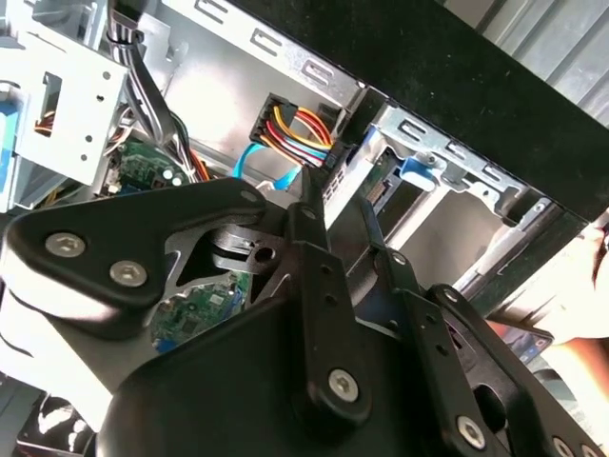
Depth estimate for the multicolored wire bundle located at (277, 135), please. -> About 0.177 m
